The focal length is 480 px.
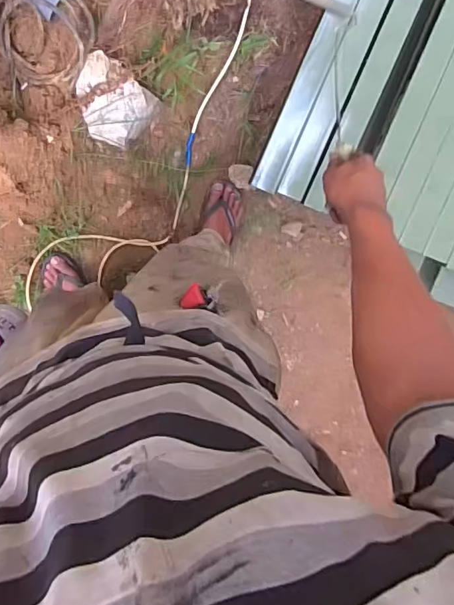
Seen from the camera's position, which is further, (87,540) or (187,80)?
(187,80)

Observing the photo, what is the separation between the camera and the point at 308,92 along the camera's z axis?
990mm

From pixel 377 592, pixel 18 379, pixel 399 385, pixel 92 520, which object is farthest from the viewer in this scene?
pixel 18 379

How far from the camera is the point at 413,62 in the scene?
101.9cm

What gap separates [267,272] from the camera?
1.416 metres

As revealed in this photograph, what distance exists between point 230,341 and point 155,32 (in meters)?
0.901

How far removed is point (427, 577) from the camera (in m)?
0.251

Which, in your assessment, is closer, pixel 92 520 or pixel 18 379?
pixel 92 520

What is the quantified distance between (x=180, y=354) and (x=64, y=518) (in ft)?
0.736

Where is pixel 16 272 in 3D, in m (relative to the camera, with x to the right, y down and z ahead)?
(-0.570, -0.083, 1.239)

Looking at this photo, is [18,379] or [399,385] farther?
[18,379]

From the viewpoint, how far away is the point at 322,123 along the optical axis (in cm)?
101.9

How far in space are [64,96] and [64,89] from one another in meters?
0.020

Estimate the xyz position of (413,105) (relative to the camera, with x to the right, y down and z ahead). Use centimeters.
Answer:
(40.3, -43.8, 104.4)

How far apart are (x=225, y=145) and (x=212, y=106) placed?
0.382 ft

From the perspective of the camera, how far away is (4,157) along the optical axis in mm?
1048

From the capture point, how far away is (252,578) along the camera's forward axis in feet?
0.800

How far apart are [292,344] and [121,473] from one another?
1.230m

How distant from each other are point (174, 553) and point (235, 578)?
3.2 centimetres

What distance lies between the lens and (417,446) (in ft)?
1.276

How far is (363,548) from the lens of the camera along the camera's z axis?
26.9 centimetres

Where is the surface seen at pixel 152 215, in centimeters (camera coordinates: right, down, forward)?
(-20.9, -24.7, 129.7)

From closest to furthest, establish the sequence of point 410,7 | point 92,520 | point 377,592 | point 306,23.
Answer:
1. point 377,592
2. point 92,520
3. point 410,7
4. point 306,23
